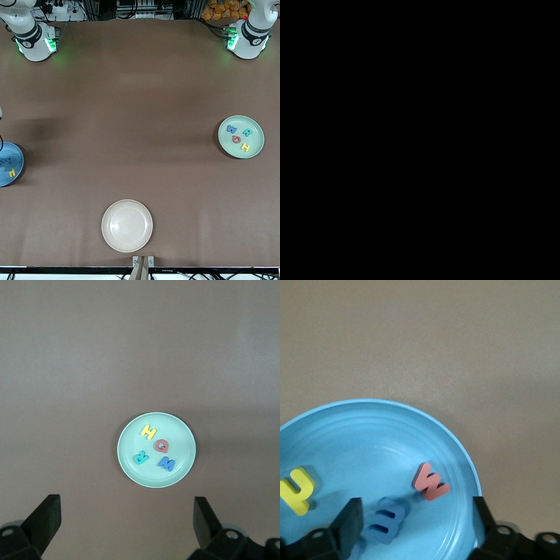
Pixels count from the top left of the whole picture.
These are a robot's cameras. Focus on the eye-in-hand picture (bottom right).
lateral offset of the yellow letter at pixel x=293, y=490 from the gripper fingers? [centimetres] 9.9 to the left
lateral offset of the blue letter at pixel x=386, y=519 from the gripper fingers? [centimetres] 2.8 to the left
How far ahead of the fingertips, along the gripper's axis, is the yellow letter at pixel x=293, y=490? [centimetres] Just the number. 1.4
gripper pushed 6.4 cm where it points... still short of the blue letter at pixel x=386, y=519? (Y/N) N.
